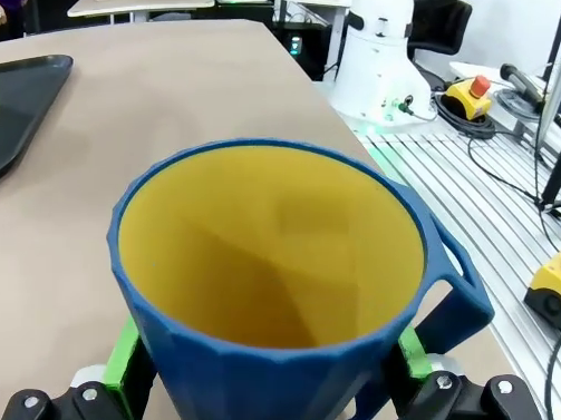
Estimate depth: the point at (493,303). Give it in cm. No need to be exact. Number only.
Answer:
42
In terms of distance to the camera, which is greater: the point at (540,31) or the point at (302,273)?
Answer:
point at (540,31)
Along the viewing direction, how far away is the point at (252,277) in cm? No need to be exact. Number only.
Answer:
13
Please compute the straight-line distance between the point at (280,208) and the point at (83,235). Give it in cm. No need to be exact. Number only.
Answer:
18
